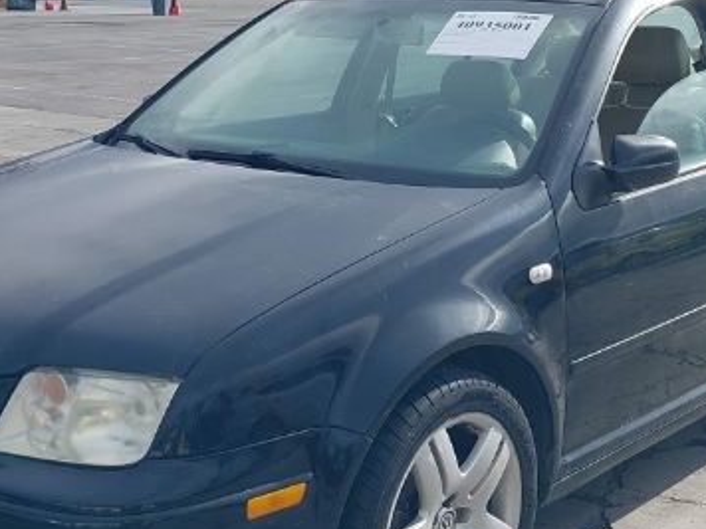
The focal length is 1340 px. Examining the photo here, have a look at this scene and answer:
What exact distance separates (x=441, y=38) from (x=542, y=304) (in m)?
1.12

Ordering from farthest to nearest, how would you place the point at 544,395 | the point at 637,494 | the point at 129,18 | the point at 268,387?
1. the point at 129,18
2. the point at 637,494
3. the point at 544,395
4. the point at 268,387

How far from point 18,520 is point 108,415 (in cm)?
27

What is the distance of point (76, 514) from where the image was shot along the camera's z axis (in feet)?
8.71

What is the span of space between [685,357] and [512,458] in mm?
905

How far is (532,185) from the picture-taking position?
3.52 m

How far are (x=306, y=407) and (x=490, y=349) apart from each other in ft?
2.06

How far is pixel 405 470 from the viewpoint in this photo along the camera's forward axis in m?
3.01

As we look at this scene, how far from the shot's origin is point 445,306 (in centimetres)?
310

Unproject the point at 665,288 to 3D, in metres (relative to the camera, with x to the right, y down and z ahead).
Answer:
(0.89, 0.07, 3.86)

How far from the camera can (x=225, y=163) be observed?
12.8 ft

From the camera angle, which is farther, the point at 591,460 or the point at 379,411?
the point at 591,460

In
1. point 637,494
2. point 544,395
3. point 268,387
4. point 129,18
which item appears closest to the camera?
point 268,387

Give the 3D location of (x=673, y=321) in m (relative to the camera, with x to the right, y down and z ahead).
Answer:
(0.93, 0.17, 3.92)

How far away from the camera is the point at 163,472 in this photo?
270 centimetres

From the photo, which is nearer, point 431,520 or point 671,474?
point 431,520

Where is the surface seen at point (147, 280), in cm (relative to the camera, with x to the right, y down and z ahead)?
(-47, 4, 304)

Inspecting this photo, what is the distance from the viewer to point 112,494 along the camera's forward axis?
8.77 ft

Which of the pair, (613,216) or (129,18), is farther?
(129,18)

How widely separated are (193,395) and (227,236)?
60 cm

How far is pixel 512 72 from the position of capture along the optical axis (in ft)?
12.8

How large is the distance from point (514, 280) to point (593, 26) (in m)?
1.03

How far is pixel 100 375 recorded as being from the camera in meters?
2.79
